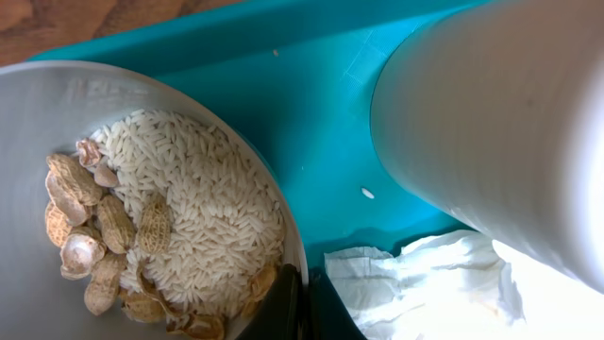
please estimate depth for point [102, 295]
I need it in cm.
Approximately 11.9 cm
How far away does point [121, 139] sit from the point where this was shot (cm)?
Approximately 11.0 cm
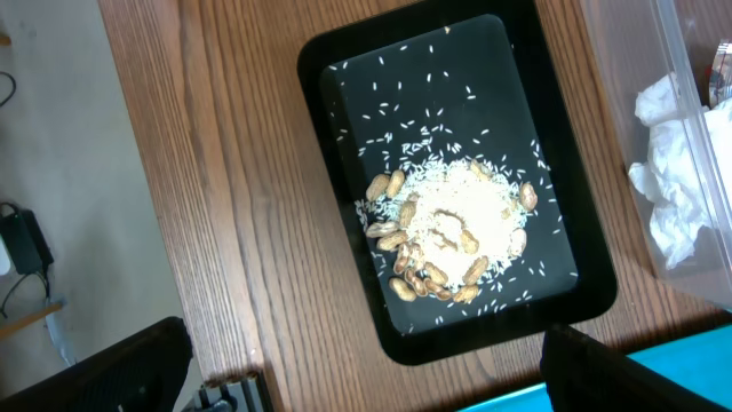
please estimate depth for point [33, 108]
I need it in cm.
Approximately 117.5 cm
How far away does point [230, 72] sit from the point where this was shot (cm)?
Approximately 33.4 cm
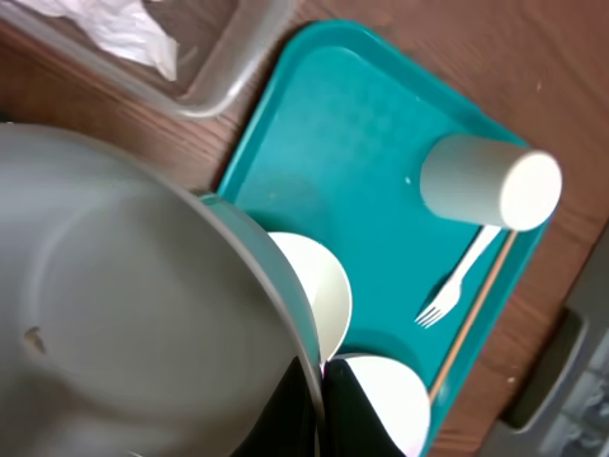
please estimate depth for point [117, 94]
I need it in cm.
Approximately 26.0 cm
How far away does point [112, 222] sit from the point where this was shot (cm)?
Approximately 12.2 cm
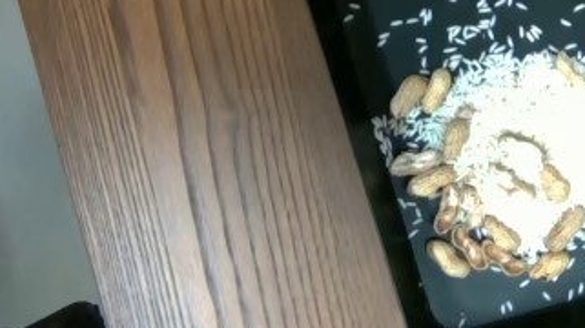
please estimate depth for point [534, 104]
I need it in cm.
Approximately 29.7 cm
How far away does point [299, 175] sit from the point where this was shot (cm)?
Approximately 33.9 cm
